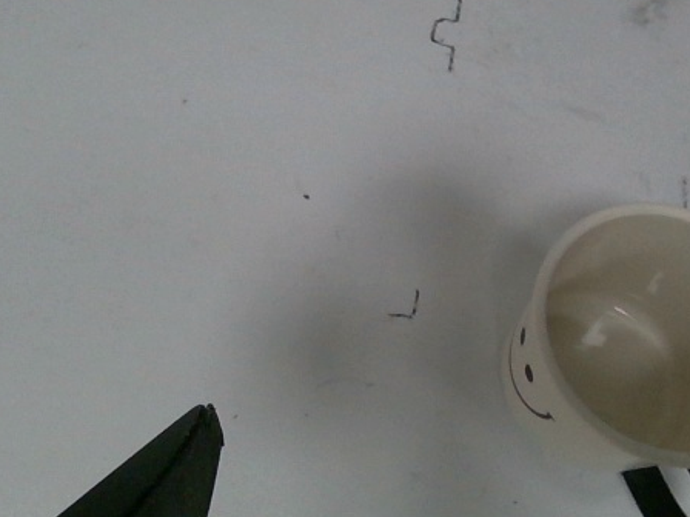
[request] Robot, how far forward along the approach axis is the mug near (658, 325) from your fingertips?
[reply] 16.7 cm
[request] Which way is the mug from the fingertips, left or right, and how far?
[reply] right: 11.4 cm
